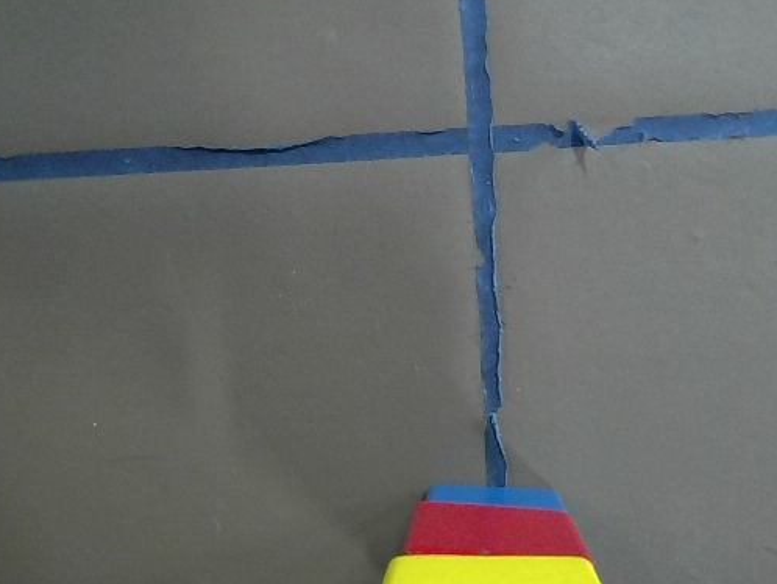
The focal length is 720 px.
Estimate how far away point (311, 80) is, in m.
0.28
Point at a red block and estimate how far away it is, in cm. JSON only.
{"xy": [445, 527], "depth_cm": 22.9}
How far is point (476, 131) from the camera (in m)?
0.28
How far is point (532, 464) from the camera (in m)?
0.28
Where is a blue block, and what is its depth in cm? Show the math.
Pixel: (445, 492)
Endpoints: (428, 490), (560, 500)
Span in the image = √((560 - 428)² + (500 - 490)²) = 132 px
Actual span ≈ 5.0 cm
Distance from the camera = focal length × actual span / span in the image = 720 × 5.0 / 132 = 27.3 cm
